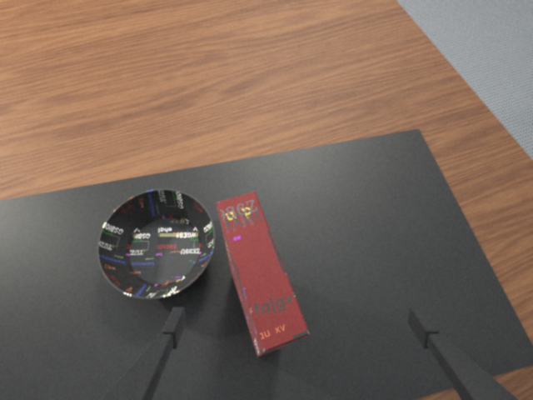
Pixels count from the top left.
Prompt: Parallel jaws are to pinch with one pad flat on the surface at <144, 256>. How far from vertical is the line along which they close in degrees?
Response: 0°

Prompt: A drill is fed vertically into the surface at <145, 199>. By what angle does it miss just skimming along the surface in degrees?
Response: 23°

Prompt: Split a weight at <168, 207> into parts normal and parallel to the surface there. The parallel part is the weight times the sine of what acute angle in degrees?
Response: 56°

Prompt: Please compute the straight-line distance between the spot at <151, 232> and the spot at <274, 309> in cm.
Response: 25.6cm

